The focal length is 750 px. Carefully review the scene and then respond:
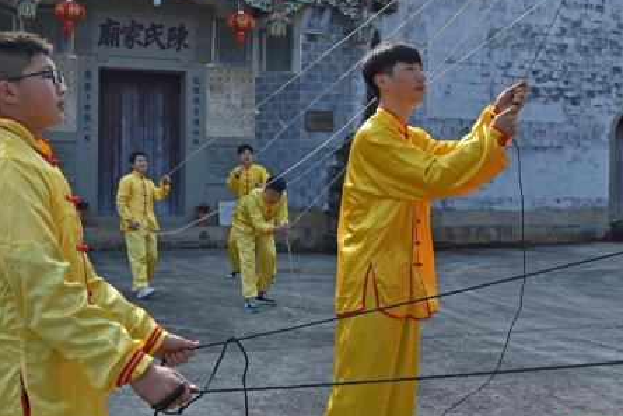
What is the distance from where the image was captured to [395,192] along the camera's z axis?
3.08 metres

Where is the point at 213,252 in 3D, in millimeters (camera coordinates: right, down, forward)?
(-1593, 727, 12127)

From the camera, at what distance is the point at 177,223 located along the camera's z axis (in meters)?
12.8

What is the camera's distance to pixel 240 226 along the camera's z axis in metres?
7.77

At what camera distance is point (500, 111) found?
9.71ft

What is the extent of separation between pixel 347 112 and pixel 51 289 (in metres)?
11.6

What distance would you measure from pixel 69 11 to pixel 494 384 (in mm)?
8721

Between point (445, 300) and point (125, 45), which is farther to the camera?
point (125, 45)

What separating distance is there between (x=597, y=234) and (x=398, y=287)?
44.9 ft

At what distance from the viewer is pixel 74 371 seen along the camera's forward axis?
1938mm

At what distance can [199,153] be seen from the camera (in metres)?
12.9

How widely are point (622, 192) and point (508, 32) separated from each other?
4422 millimetres

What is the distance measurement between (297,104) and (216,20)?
207 centimetres

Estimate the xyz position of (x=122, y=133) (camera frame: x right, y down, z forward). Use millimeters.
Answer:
(-3305, -1300, 12900)

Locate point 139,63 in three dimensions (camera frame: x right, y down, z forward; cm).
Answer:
(-294, -247, 1262)

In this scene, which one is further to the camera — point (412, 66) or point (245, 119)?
point (245, 119)

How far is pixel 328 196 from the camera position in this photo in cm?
1273

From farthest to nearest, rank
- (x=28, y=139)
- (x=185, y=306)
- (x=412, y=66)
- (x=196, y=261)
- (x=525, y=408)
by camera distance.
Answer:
(x=196, y=261) > (x=185, y=306) > (x=525, y=408) > (x=412, y=66) > (x=28, y=139)

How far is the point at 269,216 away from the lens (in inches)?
316

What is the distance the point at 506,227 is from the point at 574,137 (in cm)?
240

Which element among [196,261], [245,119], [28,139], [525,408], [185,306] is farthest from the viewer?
[245,119]

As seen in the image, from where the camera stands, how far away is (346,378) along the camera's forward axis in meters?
3.09

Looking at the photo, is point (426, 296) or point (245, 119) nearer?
point (426, 296)
